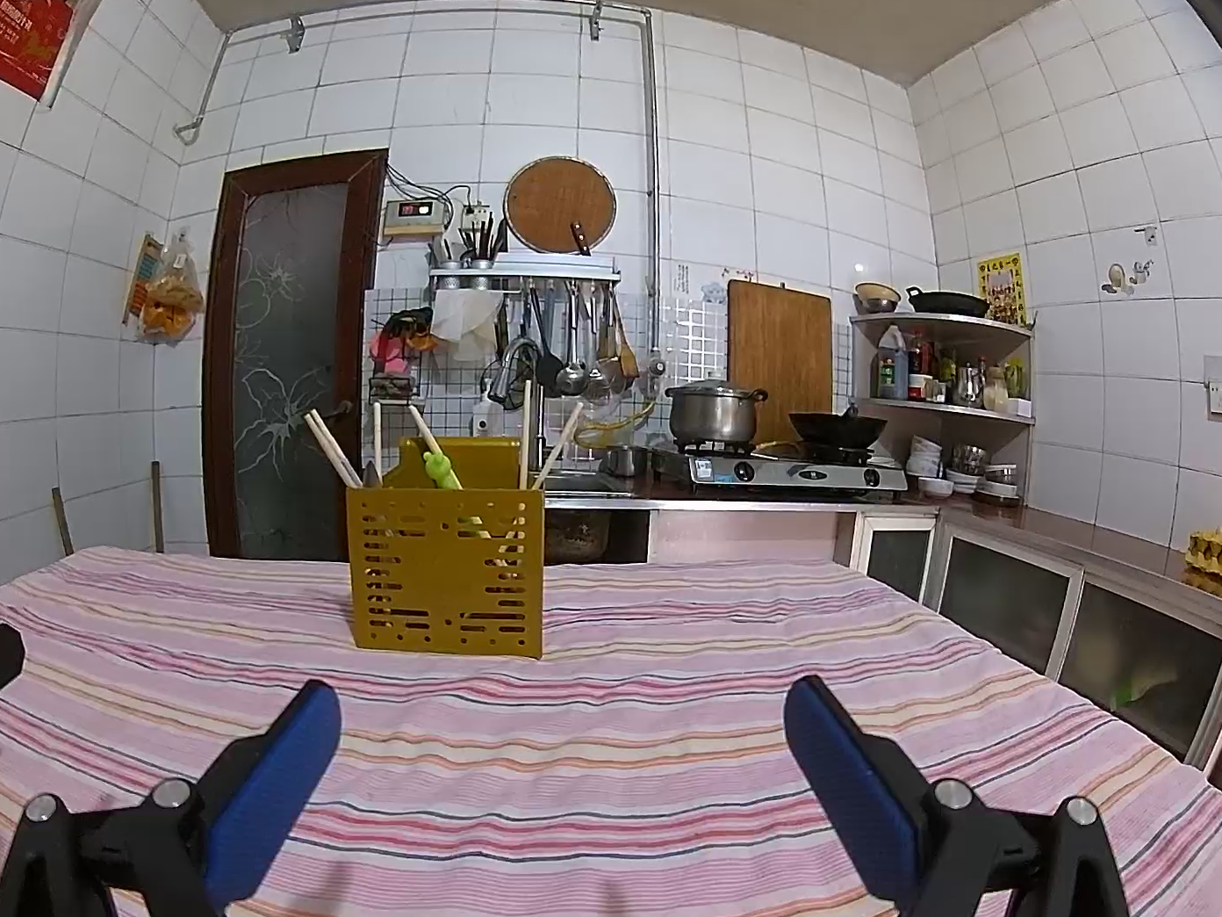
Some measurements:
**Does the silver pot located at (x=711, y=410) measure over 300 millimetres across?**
No

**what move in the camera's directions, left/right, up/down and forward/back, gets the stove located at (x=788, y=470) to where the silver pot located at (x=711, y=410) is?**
194 millimetres to the left / 160 millimetres up / 58 millimetres forward

